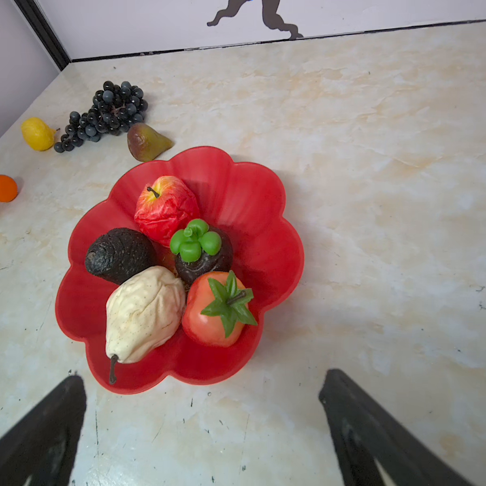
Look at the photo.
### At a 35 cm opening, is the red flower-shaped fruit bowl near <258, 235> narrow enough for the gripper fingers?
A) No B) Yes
B) Yes

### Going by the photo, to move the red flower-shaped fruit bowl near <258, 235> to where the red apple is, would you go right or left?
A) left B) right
A) left

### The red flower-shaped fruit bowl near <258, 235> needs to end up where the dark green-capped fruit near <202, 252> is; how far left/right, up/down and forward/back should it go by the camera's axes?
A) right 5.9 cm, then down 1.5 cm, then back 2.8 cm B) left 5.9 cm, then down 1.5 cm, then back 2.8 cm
B) left 5.9 cm, then down 1.5 cm, then back 2.8 cm

